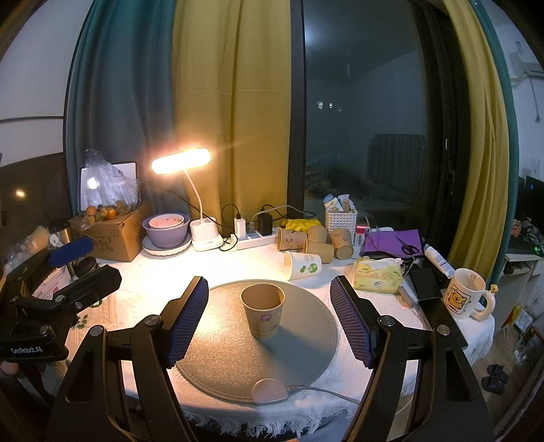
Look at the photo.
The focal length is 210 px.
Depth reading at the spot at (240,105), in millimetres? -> 565
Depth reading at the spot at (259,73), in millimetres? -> 513
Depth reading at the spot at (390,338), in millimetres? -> 60
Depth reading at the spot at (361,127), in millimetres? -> 761
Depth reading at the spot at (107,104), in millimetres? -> 485
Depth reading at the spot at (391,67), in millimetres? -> 697
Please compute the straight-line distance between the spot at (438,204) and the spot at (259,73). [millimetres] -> 1074
